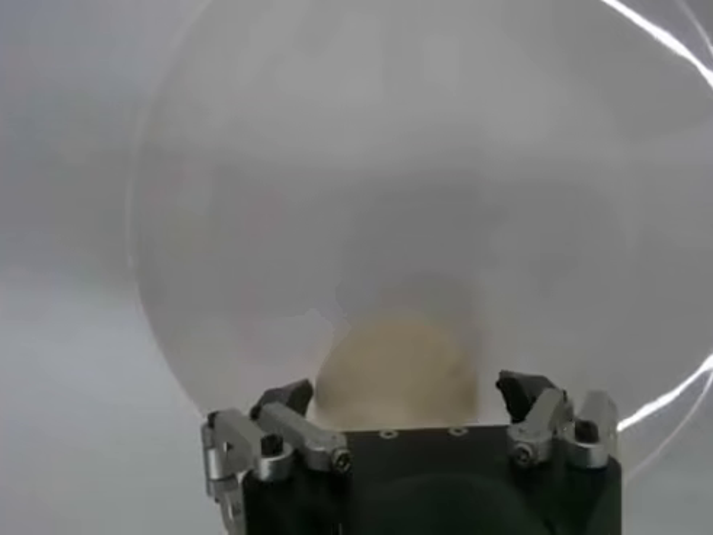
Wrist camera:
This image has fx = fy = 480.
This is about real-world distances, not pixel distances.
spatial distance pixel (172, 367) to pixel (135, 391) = 0.02 m
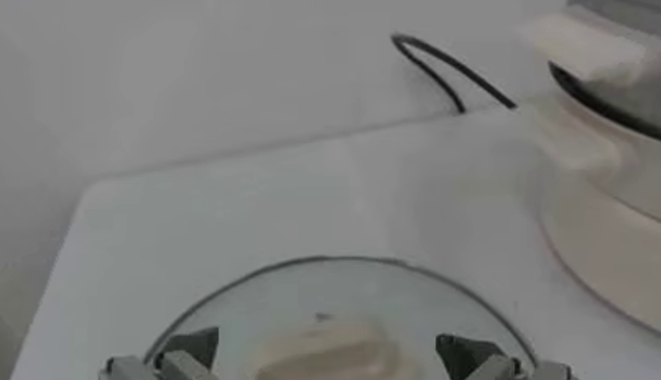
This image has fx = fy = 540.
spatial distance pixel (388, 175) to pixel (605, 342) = 0.25 m
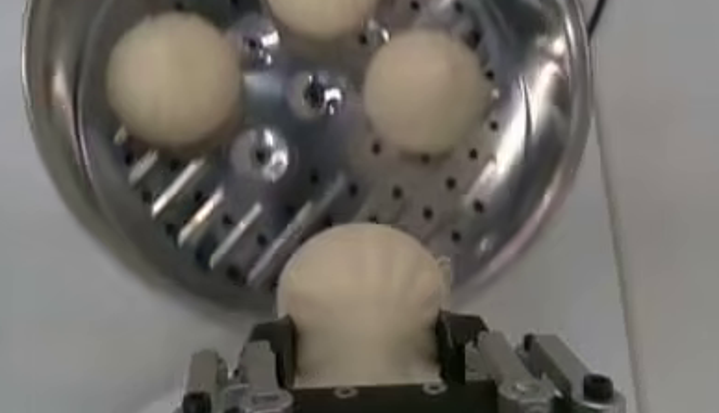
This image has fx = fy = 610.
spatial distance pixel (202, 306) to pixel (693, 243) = 0.49 m
